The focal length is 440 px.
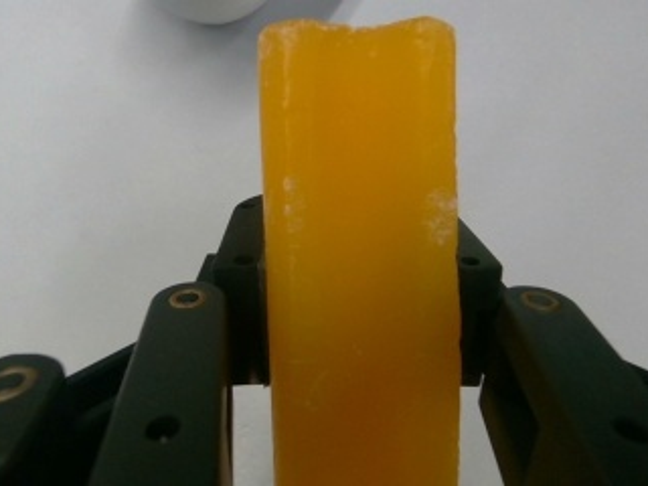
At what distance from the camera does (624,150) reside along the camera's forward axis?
8.17 inches

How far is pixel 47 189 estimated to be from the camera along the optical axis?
0.690 ft

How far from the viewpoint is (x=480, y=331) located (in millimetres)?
84

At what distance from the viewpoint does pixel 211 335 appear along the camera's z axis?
0.067m

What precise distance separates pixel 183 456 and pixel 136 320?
17.0cm

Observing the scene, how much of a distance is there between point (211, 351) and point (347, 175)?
3.5 cm

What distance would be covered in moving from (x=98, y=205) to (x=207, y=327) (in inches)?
6.70

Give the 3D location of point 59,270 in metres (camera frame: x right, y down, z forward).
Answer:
(-0.126, 0.013, 0.204)

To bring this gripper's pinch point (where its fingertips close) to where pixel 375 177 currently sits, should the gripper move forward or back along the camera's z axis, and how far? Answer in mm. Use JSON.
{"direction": "back", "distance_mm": 33}

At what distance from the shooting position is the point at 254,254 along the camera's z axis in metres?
0.087

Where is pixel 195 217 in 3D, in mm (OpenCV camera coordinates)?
(-61, -12, 207)

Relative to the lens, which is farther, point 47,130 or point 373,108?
point 47,130

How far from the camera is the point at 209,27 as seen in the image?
0.724 feet

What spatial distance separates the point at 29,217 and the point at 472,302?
214mm

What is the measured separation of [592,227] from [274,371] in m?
0.183

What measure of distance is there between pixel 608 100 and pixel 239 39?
18.1 centimetres

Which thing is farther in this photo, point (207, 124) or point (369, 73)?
point (207, 124)

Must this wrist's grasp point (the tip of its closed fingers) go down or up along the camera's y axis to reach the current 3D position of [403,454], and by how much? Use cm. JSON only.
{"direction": "down", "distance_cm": 4.2}

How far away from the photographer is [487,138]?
8.23 inches

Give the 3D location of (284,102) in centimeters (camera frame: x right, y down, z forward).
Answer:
(-0.7, -2.3, 7.3)

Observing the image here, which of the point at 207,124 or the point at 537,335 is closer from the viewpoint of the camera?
the point at 537,335

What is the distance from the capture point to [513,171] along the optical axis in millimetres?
207

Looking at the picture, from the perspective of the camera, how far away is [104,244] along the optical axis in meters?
0.206

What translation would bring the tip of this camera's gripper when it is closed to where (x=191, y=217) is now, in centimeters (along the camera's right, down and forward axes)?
(-6.4, -0.8, 10.0)

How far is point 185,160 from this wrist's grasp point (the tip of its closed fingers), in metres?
0.130
